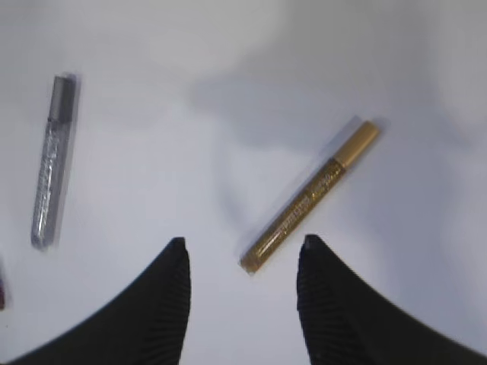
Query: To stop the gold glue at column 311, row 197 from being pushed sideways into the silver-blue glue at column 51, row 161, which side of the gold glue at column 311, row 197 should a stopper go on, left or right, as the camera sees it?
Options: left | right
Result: left
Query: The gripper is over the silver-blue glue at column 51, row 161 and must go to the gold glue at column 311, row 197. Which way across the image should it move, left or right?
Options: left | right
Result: right
